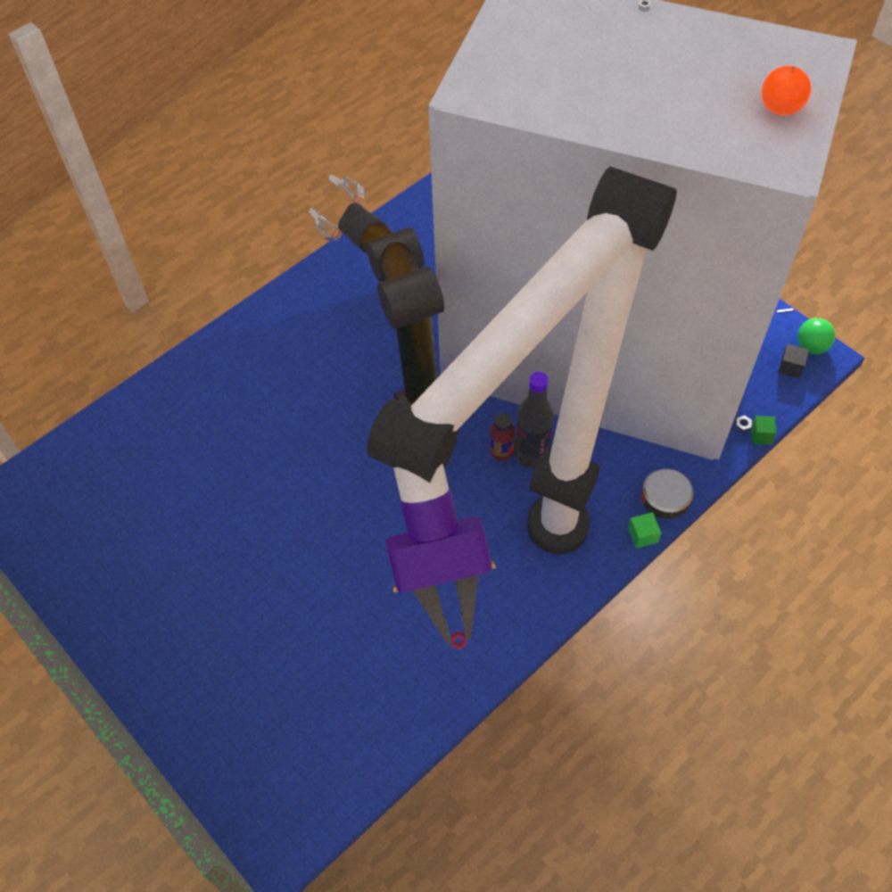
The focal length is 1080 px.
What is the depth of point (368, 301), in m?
2.109
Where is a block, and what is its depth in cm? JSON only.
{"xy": [763, 430], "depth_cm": 188.8}
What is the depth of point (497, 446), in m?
1.874
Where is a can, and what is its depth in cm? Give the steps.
Pixel: (666, 493)
Edge pixels: (643, 486), (690, 501)
Span in pixels = √((690 − 643)² + (501 − 486)²) = 49 px
True span ≈ 8.3 cm
Depth = focal length × true span / span in pixels = 1080 × 8.3 / 49 = 182.9 cm
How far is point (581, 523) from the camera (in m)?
1.805
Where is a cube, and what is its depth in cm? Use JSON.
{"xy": [793, 360], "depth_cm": 196.4}
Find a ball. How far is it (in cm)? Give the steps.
Pixel: (816, 335)
Edge pixels: (816, 318), (816, 353)
Span in pixels = 353 − 318 = 35 px
True span ≈ 6.3 cm
Depth = focal length × true span / span in pixels = 1080 × 6.3 / 35 = 194.4 cm
